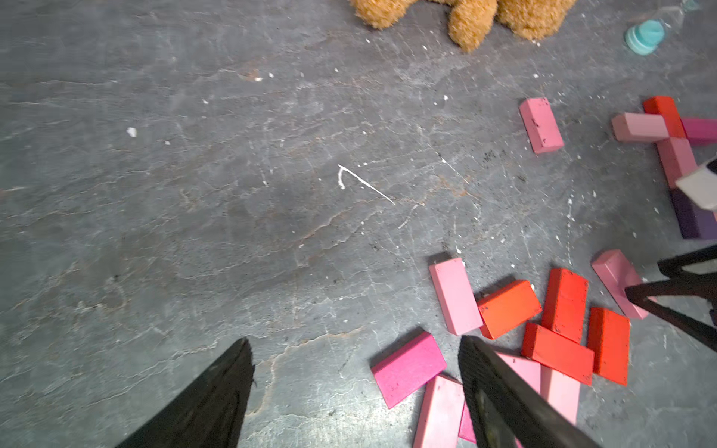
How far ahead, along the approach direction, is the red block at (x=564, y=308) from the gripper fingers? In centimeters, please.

Along where the gripper points, the separation between its tips and the red block at (x=564, y=308) is 11.2 cm.

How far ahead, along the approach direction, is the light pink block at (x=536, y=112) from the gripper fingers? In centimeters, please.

Along where the gripper points, the separation between its tips and the light pink block at (x=536, y=112) is 24.4 cm.

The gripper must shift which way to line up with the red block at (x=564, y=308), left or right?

In the photo, the red block at (x=564, y=308) is found to the right of the gripper.

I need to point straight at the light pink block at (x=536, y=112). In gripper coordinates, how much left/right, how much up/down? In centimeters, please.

The sideways and vertical offset from the gripper's axis to the light pink block at (x=536, y=112) is 20.6 cm right and 5.5 cm up.

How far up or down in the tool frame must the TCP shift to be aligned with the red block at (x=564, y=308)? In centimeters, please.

The up/down offset of the red block at (x=564, y=308) from the tool axis, in the end effector's frame, is 9.4 cm down.

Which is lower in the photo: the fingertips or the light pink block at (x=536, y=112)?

In the photo, the fingertips appear lower than the light pink block at (x=536, y=112).

